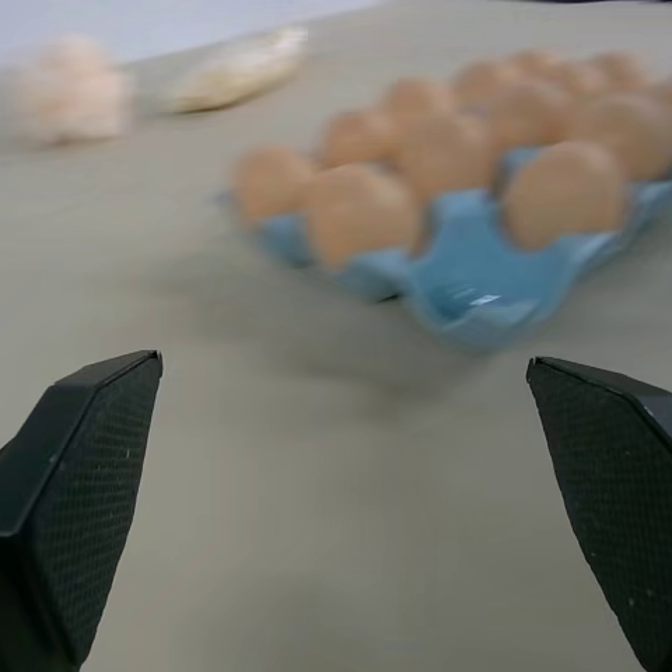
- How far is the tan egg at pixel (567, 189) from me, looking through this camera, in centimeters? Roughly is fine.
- approximately 20 cm
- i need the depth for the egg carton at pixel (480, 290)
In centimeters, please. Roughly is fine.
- approximately 18 cm
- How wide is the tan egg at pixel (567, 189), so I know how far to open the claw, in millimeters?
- approximately 43 mm
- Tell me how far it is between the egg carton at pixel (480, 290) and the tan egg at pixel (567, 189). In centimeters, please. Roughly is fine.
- approximately 6 cm
